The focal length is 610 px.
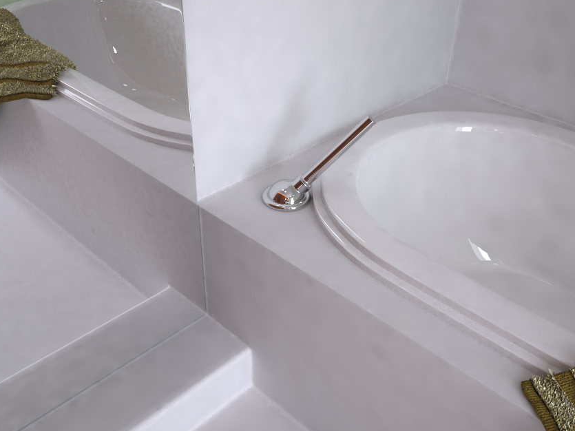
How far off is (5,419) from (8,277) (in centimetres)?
32

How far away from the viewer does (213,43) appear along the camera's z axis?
123 cm

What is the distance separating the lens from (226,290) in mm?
1429

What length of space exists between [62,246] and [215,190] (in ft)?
1.25

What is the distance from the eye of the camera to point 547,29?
5.55ft

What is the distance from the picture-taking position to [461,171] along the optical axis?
173cm

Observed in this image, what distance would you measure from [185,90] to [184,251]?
378mm

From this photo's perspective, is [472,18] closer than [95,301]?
No

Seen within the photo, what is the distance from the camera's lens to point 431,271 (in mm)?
1133

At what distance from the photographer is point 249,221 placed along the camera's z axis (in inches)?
51.9

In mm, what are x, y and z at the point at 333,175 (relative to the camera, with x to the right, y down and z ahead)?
(108, -92, 1418)

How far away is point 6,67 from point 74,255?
1.26 feet

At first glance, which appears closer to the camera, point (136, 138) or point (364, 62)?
point (136, 138)

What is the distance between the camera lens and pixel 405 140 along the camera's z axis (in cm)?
163

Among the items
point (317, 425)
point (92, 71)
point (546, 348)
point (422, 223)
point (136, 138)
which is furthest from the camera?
point (422, 223)

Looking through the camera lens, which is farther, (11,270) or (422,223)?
(422,223)

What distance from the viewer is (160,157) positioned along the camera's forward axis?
4.01 feet

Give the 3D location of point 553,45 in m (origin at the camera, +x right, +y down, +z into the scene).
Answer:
(0.76, -0.48, 1.70)

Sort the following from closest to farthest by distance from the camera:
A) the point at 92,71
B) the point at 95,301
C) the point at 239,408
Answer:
the point at 92,71
the point at 95,301
the point at 239,408

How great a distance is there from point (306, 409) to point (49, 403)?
0.54 m

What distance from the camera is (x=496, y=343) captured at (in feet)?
3.32

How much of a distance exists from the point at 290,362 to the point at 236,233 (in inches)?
12.3

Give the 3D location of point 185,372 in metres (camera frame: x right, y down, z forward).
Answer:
(-0.23, 0.35, 1.39)
